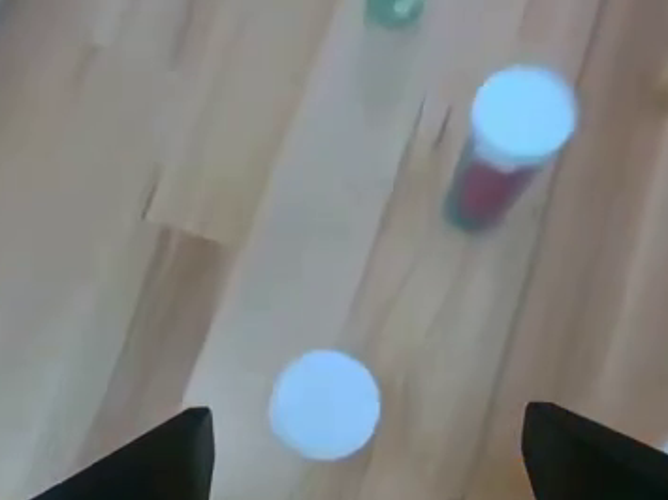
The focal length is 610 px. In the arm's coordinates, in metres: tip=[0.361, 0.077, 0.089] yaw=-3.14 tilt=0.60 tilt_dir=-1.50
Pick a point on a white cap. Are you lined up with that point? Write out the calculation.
White cap: at (326, 388)
Going straight down, the gripper lands at: (358, 443)
Error right in the image ≈ -0.007 m
Error up in the image ≈ 0.013 m
Image right, in the arm's axes = (cos(yaw), sin(yaw)) = (cos(-3.14), sin(-3.14)) = (-1.000, -0.002)
Image up, in the arm's axes = (-sin(yaw), cos(yaw)) = (0.002, -1.000)
Move = error right × image right + error up × image up = -0.007 × (-1.000, -0.002) + 0.013 × (0.002, -1.000) = (0.007, -0.013) m
New position = tip + move = (0.361, 0.077) + (0.007, -0.013) = (0.368, 0.064) m
Length of the move = √(0.007² + (-0.013)²) = 0.015 m
Lined up (within 0.02 m)? 0.015 < 0.02, so yes
